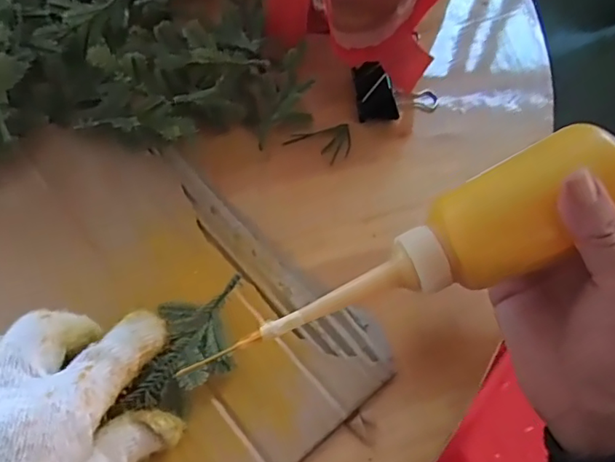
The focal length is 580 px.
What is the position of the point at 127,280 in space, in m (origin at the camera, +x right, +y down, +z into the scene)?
(-0.098, 0.027, 0.315)

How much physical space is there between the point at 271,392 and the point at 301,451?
0.103 feet

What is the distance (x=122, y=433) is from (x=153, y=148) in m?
0.180

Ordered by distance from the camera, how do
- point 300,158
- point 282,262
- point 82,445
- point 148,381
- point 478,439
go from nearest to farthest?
1. point 82,445
2. point 148,381
3. point 282,262
4. point 300,158
5. point 478,439

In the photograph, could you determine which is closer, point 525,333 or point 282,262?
point 525,333

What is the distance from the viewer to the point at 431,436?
290 mm

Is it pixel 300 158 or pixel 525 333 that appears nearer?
pixel 525 333

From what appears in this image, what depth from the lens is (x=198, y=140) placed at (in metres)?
0.375

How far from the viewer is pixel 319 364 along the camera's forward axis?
0.979 ft

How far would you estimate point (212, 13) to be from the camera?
0.423 m

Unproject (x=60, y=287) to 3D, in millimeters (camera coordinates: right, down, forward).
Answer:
(-132, 30, 308)

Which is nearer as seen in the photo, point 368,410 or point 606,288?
point 606,288

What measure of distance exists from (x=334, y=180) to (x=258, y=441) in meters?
0.170

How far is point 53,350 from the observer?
0.244m

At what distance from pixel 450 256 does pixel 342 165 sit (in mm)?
149

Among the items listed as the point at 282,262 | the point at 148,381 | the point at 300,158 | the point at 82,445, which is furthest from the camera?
the point at 300,158

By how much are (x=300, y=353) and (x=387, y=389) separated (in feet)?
0.164

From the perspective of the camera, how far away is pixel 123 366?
250mm

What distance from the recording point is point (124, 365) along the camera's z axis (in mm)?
251

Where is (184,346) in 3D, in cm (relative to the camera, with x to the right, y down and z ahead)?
(-6.1, 5.7, 28.7)

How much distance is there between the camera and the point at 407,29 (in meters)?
0.383

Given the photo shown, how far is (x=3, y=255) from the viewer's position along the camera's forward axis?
313 mm

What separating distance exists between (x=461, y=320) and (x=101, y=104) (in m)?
0.249
